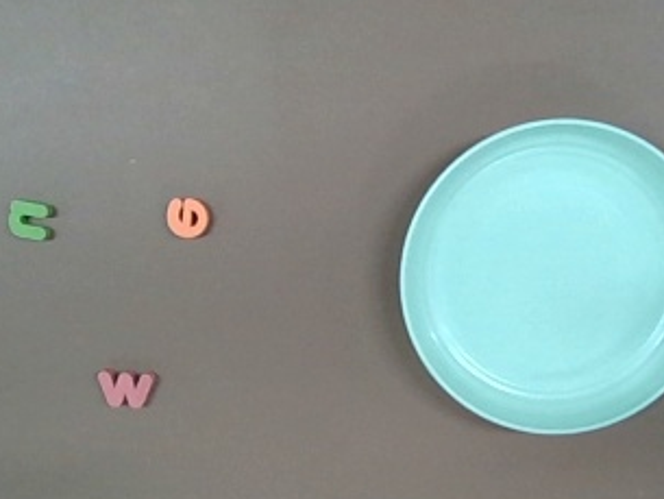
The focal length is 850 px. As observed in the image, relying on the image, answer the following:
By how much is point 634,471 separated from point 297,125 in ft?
1.050

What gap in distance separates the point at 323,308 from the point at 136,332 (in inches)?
4.90

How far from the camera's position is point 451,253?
53.2 cm

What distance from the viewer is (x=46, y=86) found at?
21.65 inches

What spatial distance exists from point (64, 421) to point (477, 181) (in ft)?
1.043

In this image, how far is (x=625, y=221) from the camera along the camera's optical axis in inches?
20.45

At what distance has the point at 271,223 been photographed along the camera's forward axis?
0.548m

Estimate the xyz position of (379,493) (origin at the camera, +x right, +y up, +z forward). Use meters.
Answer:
(0.033, -0.166, 0.564)

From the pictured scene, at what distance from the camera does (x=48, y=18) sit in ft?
1.786

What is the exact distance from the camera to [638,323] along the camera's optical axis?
1.729 feet

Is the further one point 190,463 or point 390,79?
point 190,463

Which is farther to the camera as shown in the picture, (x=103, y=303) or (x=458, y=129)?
(x=103, y=303)

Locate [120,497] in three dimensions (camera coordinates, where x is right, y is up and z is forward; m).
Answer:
(-0.144, -0.170, 0.581)

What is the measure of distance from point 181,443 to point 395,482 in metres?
0.146

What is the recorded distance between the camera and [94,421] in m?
0.576

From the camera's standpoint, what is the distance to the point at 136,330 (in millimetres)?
565

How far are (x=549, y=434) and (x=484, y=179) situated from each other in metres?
0.176

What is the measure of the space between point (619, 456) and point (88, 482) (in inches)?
14.22

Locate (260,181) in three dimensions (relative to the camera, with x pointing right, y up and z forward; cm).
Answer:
(-4.4, 4.2, 54.5)

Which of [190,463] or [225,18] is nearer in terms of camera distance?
[225,18]

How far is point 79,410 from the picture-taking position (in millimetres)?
575
